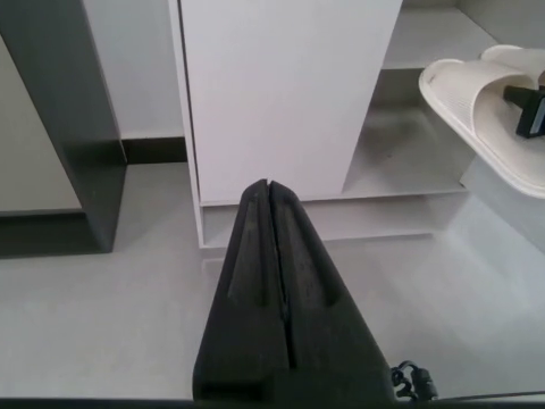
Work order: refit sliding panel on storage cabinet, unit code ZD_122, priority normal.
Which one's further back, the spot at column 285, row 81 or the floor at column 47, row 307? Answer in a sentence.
That's the floor.

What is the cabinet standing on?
A smooth, light grey floor

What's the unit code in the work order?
The unit code is ZD_122.

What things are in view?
There's a black gripper, a white cabinet with shelves, a dark grey piece of furniture, a white curved object at the right, and a black cable.

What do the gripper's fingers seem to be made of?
They look like they're made of black plastic.

